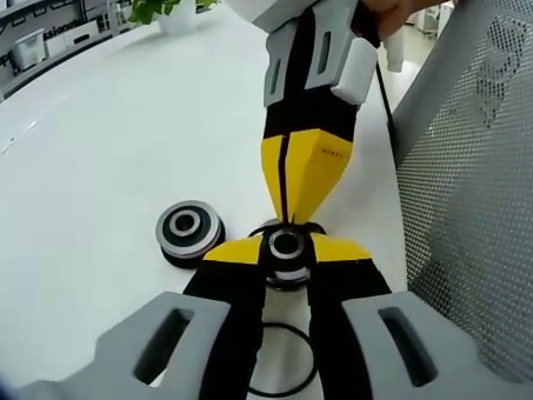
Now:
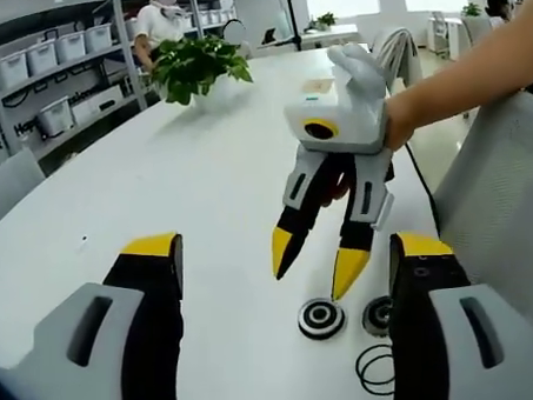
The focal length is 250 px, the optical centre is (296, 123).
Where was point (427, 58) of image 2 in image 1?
[413, 35]
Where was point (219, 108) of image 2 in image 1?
[182, 31]
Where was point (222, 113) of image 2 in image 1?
[185, 35]
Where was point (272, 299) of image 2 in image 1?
[147, 195]
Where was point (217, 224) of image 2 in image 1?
[129, 116]
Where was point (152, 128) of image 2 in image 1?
[112, 49]
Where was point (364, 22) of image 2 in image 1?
out of view
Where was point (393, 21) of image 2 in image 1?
out of view
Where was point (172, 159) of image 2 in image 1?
[117, 68]
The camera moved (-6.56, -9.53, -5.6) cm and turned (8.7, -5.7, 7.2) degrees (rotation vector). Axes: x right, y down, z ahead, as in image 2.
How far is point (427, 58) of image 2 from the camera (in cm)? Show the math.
Match in image 1: (413, 35)
Lens distortion: too large to triangulate
Estimated depth: about 423.5 cm
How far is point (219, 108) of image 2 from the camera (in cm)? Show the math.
Match in image 1: (182, 31)
Lens distortion: too large to triangulate
Estimated depth: about 86.8 cm
